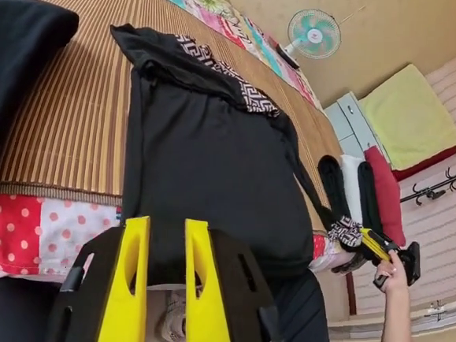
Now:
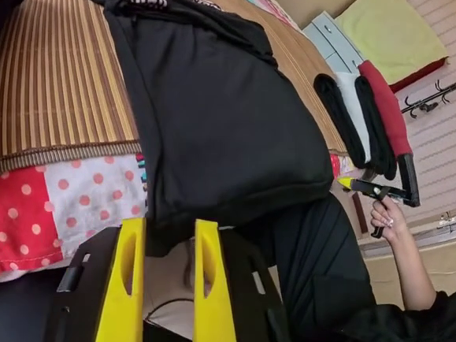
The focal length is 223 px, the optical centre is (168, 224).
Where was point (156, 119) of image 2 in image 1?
[143, 181]
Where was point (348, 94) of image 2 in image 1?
[349, 178]
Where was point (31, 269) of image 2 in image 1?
[12, 274]
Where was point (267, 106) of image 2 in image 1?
[255, 183]
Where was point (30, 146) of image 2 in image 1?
[37, 180]
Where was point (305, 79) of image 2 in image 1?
[311, 160]
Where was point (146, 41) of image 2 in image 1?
[158, 107]
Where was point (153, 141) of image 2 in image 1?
[133, 200]
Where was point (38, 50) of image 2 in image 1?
[65, 97]
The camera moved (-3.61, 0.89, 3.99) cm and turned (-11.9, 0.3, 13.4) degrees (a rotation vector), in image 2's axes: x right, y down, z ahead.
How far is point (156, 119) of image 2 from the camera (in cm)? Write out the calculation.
Match in image 1: (143, 181)
Lens distortion: too large to triangulate
Depth by eye ≈ 20.5 cm
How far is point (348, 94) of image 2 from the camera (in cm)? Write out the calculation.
Match in image 1: (349, 178)
Lens distortion: too large to triangulate
Depth by eye ≈ 51.7 cm
